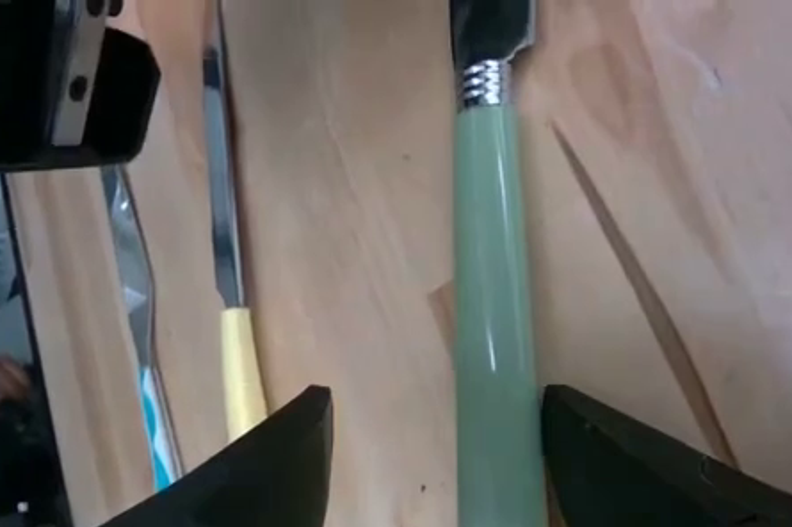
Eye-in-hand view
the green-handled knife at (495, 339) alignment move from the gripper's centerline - right: 0.8 cm, up: 1.5 cm
